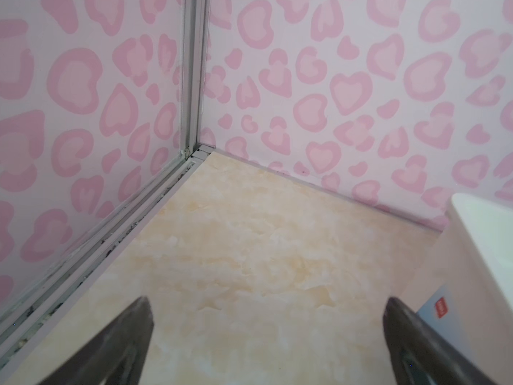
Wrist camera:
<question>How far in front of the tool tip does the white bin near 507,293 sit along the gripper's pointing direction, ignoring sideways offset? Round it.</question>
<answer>2 in</answer>
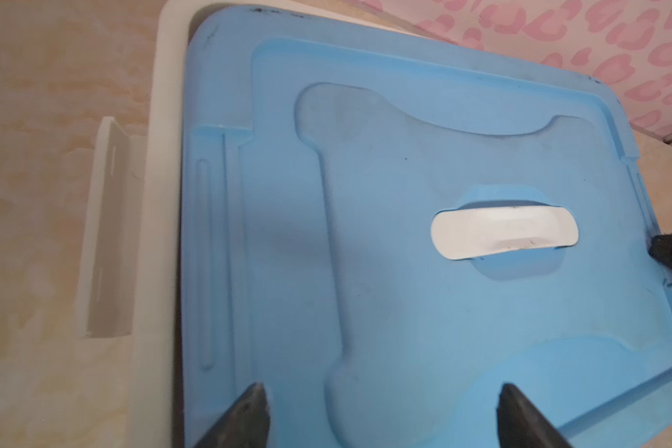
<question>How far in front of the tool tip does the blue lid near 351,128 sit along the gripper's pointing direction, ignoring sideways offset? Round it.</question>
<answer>4 in</answer>
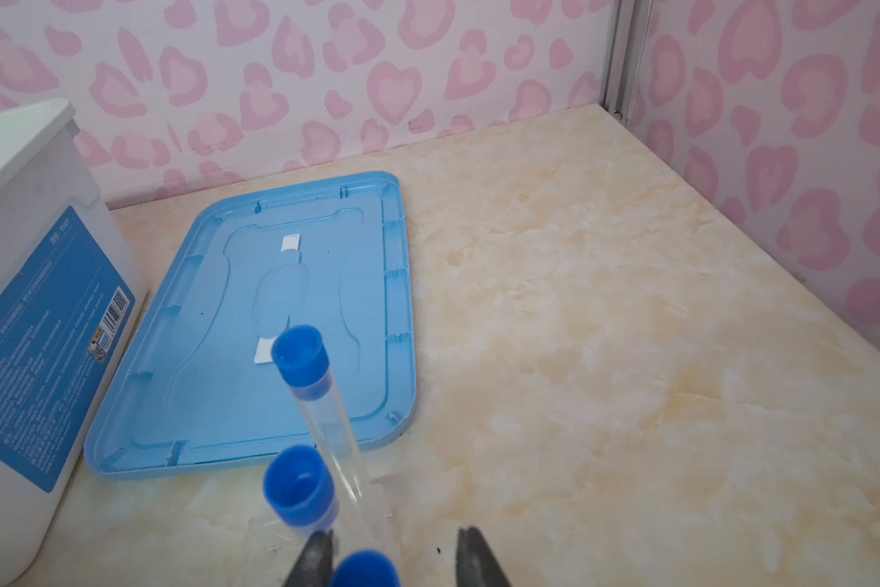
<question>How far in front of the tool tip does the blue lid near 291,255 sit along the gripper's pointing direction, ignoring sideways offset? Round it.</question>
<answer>14 in</answer>
